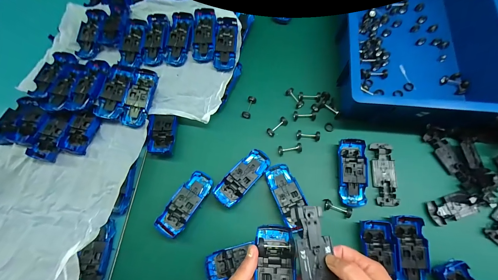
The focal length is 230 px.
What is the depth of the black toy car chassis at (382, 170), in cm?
46.8
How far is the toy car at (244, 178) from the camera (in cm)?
46.8
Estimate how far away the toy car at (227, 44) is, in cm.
54.6
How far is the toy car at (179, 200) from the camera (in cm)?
46.0
